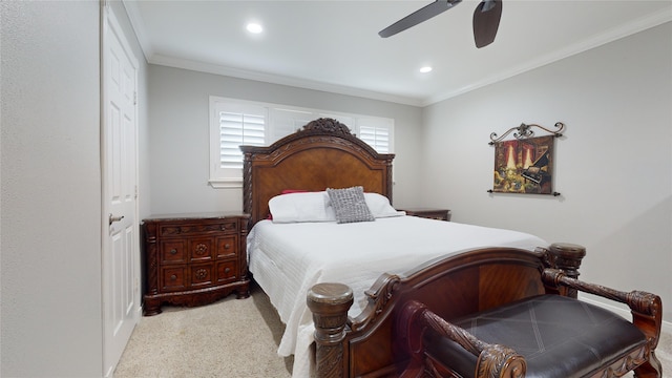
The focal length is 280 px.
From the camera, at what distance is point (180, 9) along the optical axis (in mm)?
2254

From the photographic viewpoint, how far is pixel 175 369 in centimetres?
180

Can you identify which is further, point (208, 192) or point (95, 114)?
point (208, 192)

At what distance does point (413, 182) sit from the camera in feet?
15.5

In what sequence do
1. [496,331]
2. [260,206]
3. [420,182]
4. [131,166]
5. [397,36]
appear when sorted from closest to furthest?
[496,331] < [131,166] < [397,36] < [260,206] < [420,182]

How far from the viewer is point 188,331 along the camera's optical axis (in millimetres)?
2258

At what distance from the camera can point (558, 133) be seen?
117 inches

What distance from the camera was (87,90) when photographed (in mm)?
1336

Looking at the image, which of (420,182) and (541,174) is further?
(420,182)

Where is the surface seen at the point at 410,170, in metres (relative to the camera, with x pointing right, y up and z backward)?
(1.23, 0.31, -4.69)

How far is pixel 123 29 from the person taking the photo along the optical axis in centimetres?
203

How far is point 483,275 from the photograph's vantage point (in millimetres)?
1629

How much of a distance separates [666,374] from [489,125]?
278 centimetres

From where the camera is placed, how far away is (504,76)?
349cm

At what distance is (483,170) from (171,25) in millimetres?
3849

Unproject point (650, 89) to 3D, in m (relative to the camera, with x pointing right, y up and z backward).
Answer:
(2.68, 0.84, -2.39)

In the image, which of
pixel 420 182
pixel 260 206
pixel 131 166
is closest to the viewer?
pixel 131 166

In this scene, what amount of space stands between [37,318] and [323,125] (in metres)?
3.17

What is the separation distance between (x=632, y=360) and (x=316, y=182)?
2.97m

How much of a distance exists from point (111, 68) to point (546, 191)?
3999 mm

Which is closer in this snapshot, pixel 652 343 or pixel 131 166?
pixel 652 343

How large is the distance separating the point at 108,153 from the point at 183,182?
5.47 feet

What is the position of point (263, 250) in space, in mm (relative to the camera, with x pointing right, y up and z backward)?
(-664, -559, -2559)
